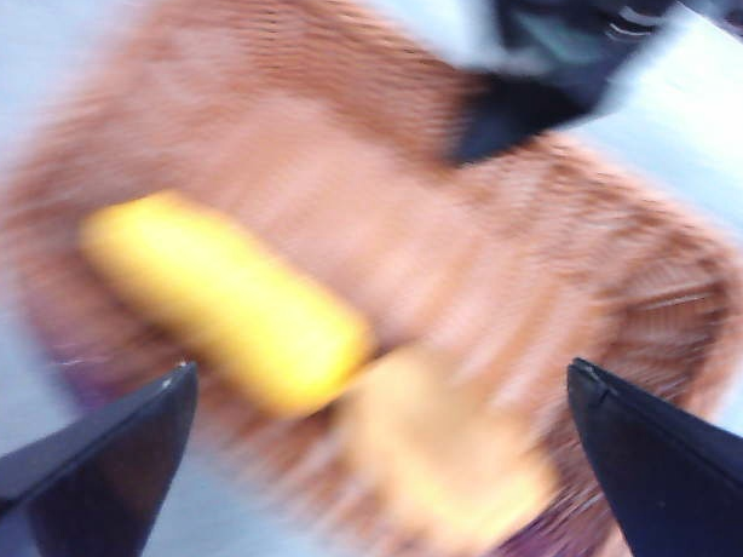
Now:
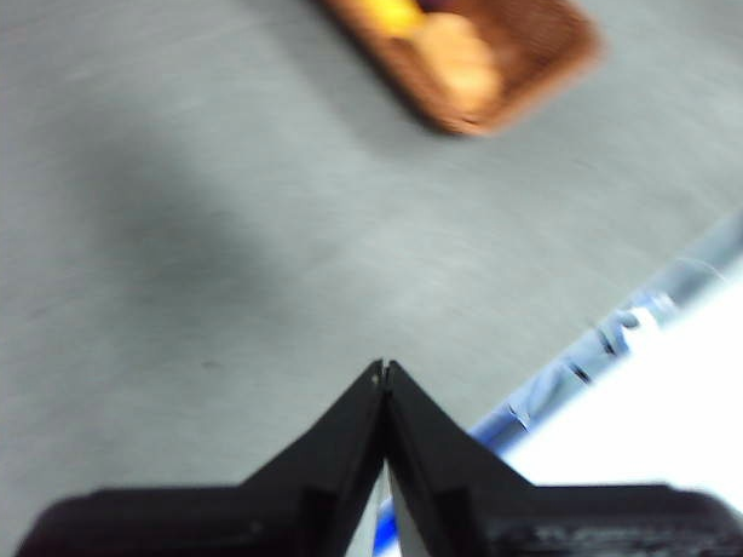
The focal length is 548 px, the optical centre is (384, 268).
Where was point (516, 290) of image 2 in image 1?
out of view
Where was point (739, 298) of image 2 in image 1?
out of view
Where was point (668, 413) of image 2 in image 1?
out of view
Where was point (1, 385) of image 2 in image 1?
out of view
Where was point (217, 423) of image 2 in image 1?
out of view
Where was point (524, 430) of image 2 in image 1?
out of view
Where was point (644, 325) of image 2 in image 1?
out of view
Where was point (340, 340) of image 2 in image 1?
out of view
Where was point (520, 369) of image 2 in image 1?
out of view
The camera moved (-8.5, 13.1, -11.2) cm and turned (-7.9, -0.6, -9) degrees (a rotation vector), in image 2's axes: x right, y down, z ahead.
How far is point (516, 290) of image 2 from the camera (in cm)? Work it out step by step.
In image 1: out of view, so can't triangulate
Depth by eye ≈ 47.7 cm
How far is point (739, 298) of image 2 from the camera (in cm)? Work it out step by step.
In image 1: out of view, so can't triangulate
Depth by eye ≈ 52.3 cm
